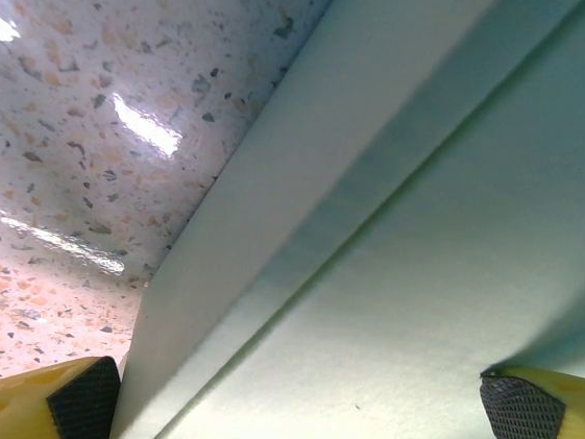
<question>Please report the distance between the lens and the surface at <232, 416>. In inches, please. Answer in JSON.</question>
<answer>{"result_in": 3.3}</answer>
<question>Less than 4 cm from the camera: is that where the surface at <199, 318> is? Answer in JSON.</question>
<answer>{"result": false}</answer>
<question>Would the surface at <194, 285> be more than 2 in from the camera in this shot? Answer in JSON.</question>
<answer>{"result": true}</answer>
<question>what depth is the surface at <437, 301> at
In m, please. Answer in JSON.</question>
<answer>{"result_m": 0.068}</answer>
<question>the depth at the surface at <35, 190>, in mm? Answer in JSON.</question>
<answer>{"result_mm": 82}</answer>
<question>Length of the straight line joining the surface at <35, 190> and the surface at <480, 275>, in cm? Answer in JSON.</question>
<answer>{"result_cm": 8.6}</answer>
